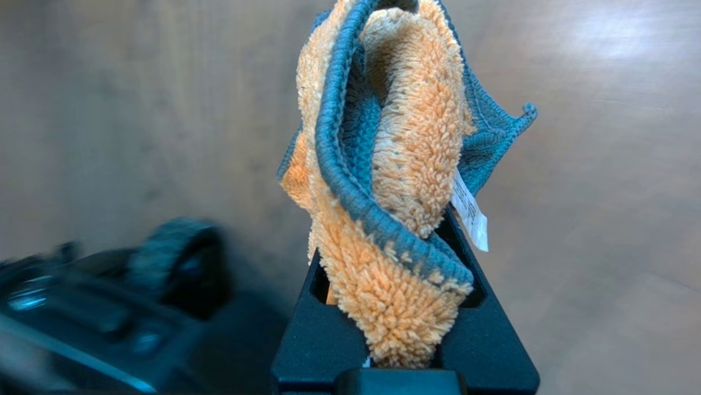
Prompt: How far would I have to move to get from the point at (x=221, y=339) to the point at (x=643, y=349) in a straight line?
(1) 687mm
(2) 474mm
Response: (2) 474mm

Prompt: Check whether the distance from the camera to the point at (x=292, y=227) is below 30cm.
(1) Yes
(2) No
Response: (2) No

